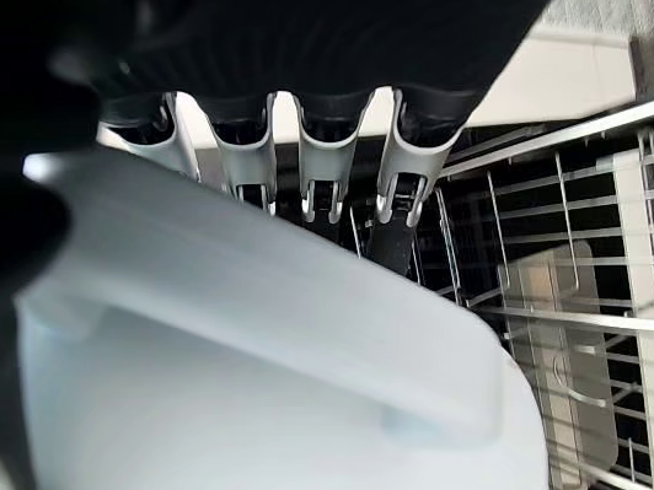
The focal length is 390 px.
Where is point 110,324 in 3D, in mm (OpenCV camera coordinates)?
(-48, 18, 81)

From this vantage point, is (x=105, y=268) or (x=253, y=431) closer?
(x=105, y=268)

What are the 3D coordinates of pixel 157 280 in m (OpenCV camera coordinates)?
(-0.029, 0.006, 0.064)

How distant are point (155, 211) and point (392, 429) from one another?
0.083 m

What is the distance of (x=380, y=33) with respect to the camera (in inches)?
2.44

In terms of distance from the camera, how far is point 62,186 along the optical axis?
0.058 metres

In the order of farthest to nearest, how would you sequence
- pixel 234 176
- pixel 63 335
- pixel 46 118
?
pixel 234 176 > pixel 63 335 > pixel 46 118

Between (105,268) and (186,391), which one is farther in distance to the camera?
(186,391)

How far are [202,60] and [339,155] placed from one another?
6.9cm

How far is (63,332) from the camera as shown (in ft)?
0.243

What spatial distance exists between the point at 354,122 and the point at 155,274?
0.067 metres

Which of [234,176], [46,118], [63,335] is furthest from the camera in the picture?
[234,176]

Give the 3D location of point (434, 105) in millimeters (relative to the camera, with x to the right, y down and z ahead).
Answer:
(22, -30, 85)

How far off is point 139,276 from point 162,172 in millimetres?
19

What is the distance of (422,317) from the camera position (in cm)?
9.2

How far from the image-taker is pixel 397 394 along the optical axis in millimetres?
88

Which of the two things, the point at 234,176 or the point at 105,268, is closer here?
the point at 105,268

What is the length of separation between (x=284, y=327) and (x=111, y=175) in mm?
42

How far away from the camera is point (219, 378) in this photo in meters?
0.093

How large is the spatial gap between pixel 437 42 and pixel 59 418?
0.113 metres

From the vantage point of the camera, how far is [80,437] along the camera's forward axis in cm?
8.9

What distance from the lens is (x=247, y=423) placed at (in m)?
0.097

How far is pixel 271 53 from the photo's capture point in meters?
0.061
